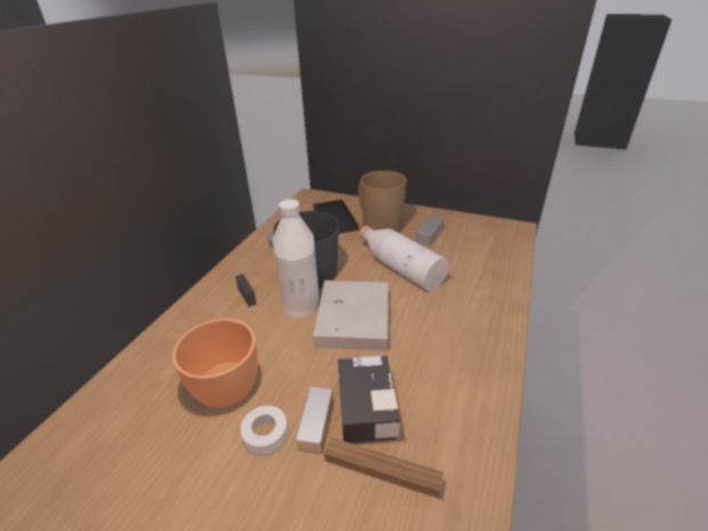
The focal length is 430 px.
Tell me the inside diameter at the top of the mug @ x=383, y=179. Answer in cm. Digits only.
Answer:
9.2
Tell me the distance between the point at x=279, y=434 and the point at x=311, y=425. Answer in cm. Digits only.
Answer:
4.1
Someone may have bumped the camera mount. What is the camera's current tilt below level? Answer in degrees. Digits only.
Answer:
36
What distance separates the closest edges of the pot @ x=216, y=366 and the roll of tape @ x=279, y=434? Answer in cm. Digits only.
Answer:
3.1
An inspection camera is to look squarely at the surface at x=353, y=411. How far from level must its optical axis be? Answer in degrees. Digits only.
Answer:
90
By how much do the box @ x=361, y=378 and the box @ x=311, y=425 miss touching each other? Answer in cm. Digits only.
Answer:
1.0
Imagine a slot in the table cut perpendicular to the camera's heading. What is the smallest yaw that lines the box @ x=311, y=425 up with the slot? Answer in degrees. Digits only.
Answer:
82
